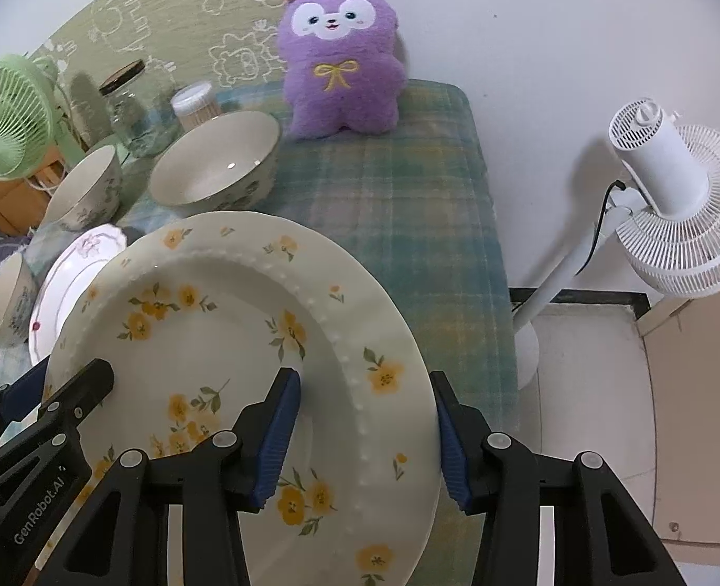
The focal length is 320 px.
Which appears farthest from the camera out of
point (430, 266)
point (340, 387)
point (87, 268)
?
point (87, 268)

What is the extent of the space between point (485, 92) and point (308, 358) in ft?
1.539

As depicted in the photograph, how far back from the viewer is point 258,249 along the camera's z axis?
13.1 cm

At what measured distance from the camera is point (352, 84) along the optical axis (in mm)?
276

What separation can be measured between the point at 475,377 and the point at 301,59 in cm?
33.8

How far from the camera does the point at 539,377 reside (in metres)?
0.882

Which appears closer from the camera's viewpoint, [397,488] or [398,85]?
[397,488]

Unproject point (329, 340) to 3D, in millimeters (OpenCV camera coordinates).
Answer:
(-10, 16, 111)

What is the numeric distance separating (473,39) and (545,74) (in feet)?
0.403

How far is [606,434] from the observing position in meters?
0.755

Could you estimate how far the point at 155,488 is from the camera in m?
0.060

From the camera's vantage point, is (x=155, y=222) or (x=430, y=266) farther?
(x=155, y=222)

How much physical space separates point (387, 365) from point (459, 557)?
15.2cm

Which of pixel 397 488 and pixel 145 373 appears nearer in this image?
pixel 397 488

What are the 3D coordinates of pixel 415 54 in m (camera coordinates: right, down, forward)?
(0.076, -0.329, 0.354)

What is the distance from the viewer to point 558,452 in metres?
0.767

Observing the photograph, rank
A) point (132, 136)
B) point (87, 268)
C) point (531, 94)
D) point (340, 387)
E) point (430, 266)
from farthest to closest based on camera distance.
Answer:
point (531, 94)
point (132, 136)
point (87, 268)
point (430, 266)
point (340, 387)

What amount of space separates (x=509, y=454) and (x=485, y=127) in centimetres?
51.4

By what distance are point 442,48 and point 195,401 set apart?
475 mm

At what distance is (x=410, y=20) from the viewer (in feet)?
1.005

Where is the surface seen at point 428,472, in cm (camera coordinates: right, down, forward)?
(2.1, 5.4, 8.6)

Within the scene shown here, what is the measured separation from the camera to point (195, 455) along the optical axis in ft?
0.222

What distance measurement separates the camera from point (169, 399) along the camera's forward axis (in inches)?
5.21
